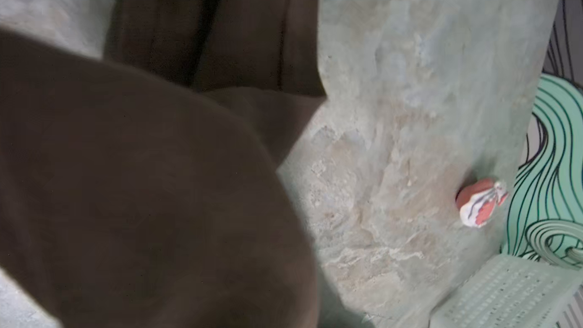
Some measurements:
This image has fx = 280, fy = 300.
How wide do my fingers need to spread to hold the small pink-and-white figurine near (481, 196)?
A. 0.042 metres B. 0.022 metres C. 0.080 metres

A. 0.042 metres

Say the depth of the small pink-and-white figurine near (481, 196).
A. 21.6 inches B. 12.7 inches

B. 12.7 inches

